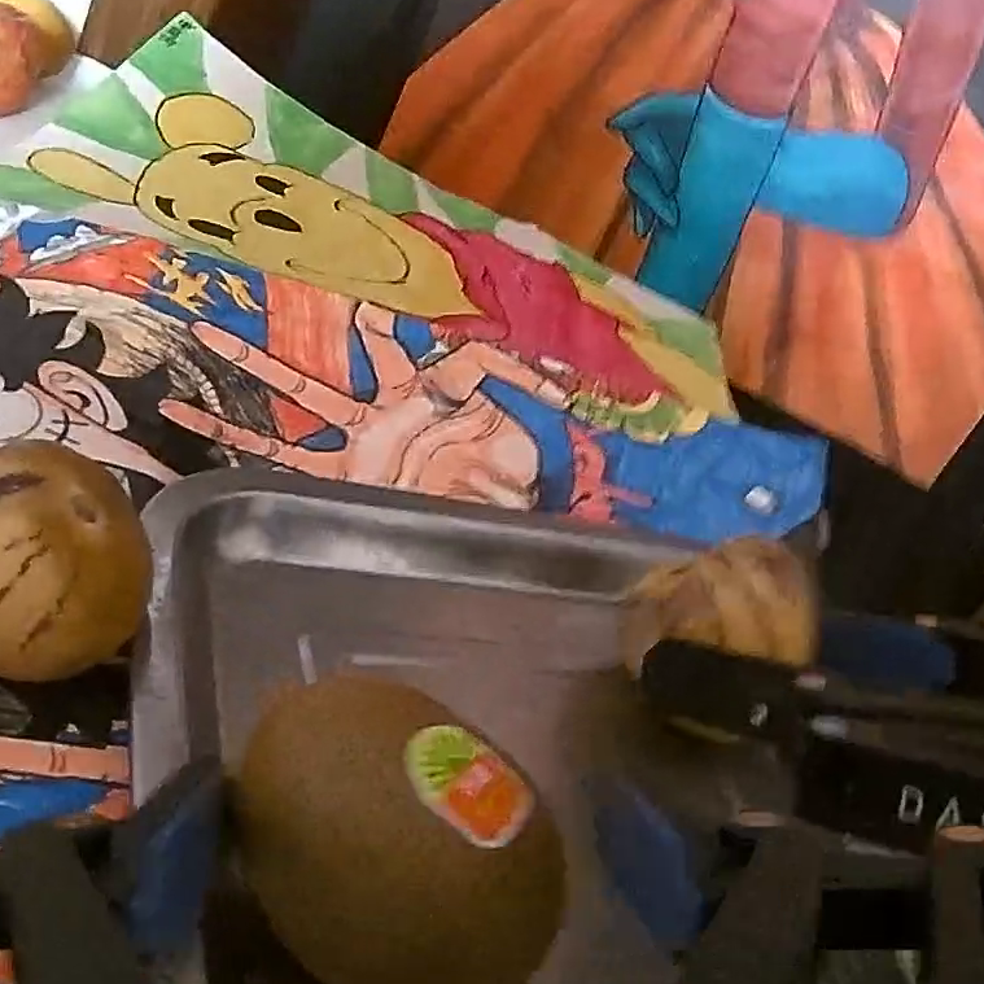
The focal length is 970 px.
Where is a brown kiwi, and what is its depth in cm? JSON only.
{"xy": [402, 844], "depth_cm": 12.5}
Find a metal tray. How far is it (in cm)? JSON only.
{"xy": [383, 539], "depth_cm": 25.9}
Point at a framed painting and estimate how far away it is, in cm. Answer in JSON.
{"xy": [797, 164], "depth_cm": 67.9}
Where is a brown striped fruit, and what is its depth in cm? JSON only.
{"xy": [39, 559], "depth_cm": 16.5}
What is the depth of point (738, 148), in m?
0.68
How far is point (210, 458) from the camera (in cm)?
27.4
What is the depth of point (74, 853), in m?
0.09
